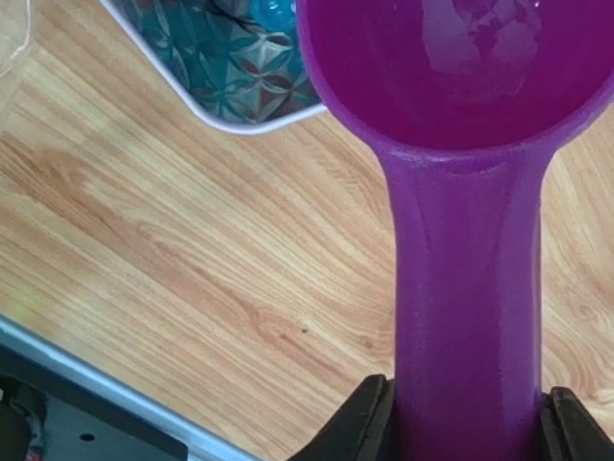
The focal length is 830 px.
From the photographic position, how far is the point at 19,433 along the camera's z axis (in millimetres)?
346

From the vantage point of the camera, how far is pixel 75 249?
30.7 cm

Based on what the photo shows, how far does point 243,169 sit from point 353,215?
0.136 feet

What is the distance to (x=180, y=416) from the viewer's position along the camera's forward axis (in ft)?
1.281

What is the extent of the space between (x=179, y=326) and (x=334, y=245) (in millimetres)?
76

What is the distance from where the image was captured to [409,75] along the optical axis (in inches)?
3.98

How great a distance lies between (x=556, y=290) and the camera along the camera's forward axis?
32.3cm

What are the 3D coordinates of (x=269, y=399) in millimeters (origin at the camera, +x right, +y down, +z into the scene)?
(-15, 76, 380)

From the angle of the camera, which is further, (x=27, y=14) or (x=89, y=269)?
(x=89, y=269)

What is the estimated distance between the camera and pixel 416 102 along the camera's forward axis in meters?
0.101

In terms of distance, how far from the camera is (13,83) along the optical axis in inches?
10.09

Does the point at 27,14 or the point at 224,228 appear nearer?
the point at 27,14

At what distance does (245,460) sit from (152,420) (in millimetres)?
56

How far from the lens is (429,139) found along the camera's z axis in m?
0.099

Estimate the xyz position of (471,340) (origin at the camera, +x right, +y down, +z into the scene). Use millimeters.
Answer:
(22, 15, 107)

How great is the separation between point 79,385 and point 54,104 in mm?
148

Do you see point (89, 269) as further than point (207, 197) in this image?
Yes
